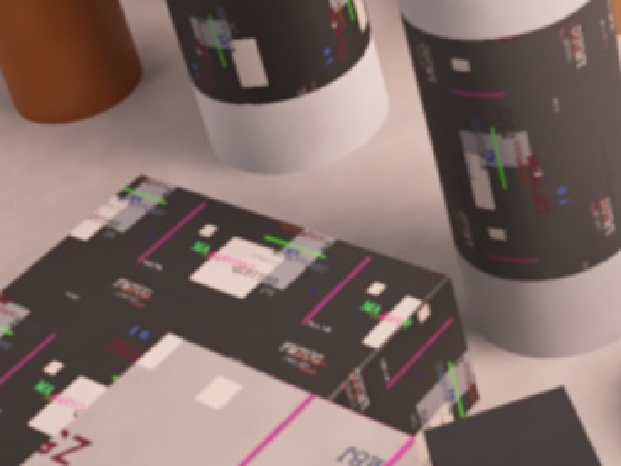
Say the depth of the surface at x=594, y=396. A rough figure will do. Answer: 68 centimetres
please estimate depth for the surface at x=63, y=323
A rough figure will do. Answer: 69 centimetres
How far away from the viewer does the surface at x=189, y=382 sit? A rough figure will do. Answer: 51 centimetres
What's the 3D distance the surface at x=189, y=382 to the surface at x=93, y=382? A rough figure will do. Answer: 15 centimetres
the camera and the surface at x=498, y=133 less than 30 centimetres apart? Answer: no
